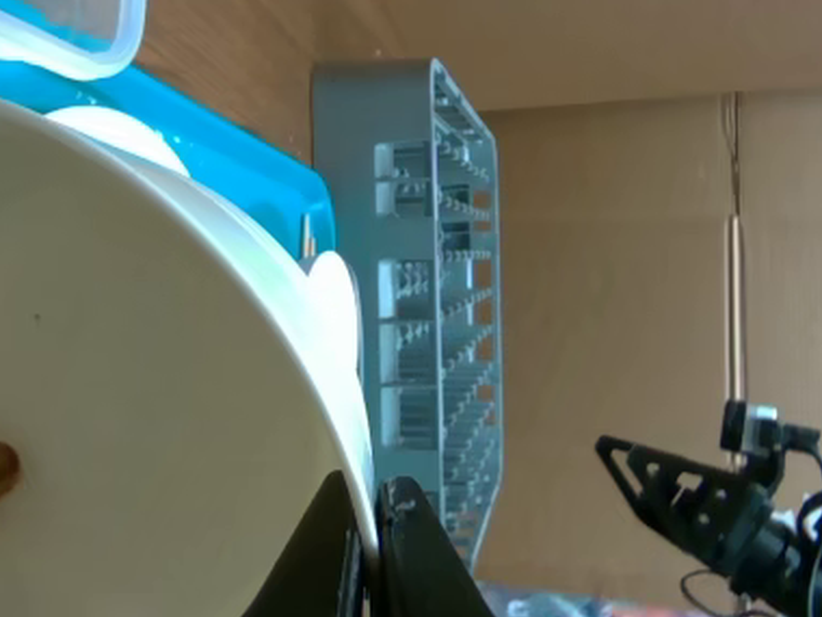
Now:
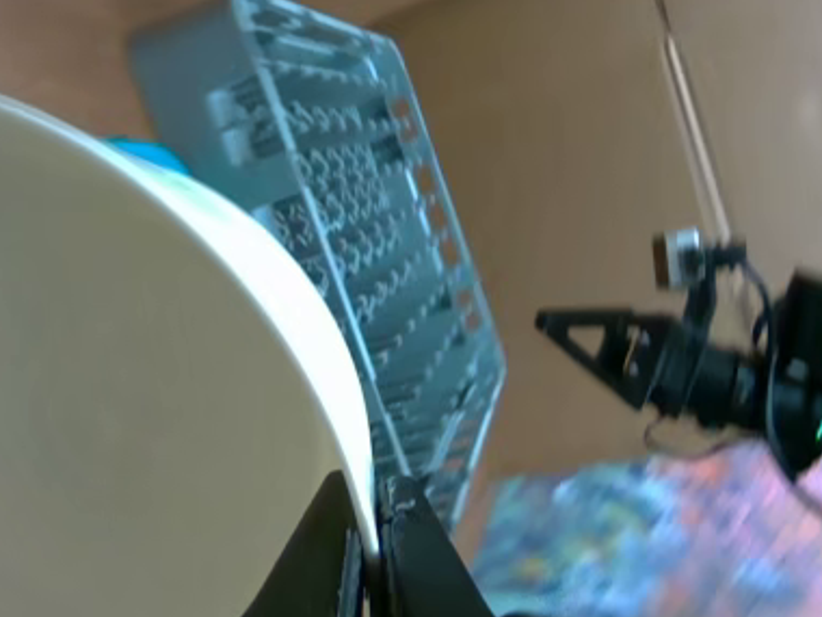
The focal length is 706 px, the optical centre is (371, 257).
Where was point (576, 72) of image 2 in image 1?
[643, 218]
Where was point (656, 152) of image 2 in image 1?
[696, 313]
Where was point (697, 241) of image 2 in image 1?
[775, 417]
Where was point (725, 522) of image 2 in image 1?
out of view
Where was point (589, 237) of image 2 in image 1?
[612, 371]
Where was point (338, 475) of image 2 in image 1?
on the gripper
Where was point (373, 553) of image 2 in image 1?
on the gripper
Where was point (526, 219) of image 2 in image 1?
[557, 337]
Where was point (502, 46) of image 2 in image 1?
[582, 173]
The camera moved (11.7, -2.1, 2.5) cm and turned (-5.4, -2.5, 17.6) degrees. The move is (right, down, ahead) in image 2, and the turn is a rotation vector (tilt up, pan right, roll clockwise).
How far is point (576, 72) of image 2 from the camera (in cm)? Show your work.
In image 1: (643, 218)
Lens distortion: small
With the camera's turn undone = (643, 218) rotated by (5.4, 2.5, -17.6) degrees = (647, 62)
Disparity in x = 647 - 576 = 71 px
Pixels from centre = 647 - 371 = 276 px
Depth = (focal length * move right - pixels from centre * move ahead) / disparity = (706 * 11.7 - 276 * 2.5) / 71 = (8260.2 - 690) / 71 = 7570.2 / 71 = 106.6 cm
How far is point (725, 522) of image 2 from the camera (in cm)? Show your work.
In image 1: out of view, so can't triangulate
Estimated depth ~ 105.5 cm
